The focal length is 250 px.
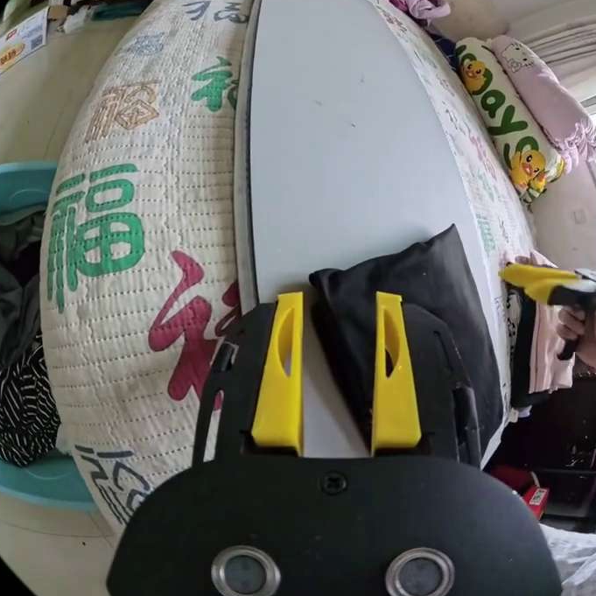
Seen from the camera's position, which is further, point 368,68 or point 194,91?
point 368,68

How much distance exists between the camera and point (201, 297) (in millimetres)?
187

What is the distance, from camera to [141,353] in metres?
0.161

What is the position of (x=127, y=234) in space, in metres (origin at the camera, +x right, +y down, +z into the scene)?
(-0.135, -0.047, 0.166)

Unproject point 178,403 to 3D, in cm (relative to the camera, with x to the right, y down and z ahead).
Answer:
(-9.2, 7.8, 16.6)

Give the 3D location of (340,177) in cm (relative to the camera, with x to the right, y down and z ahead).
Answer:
(4.5, -13.4, 25.1)

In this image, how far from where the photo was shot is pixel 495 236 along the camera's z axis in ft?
1.757

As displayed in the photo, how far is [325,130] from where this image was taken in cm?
25.1

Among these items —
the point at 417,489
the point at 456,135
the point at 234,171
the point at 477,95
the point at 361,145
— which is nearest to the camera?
the point at 417,489

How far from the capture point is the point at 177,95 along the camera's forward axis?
0.193 meters

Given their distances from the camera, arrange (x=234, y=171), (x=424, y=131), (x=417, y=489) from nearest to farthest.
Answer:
(x=417, y=489) < (x=234, y=171) < (x=424, y=131)

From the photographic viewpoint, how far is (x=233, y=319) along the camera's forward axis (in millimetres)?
196

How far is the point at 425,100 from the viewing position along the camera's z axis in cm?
44.5

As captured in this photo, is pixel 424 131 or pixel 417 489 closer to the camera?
pixel 417 489

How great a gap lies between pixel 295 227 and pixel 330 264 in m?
0.047

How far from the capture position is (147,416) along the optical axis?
153 millimetres

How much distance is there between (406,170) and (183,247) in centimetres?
32.8

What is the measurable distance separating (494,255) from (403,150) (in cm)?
41.4

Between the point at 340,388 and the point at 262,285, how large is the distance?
0.374 feet

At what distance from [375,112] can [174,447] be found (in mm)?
485

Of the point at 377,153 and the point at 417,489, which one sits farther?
the point at 377,153

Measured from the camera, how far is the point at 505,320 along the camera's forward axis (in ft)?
1.633

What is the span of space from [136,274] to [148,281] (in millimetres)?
11
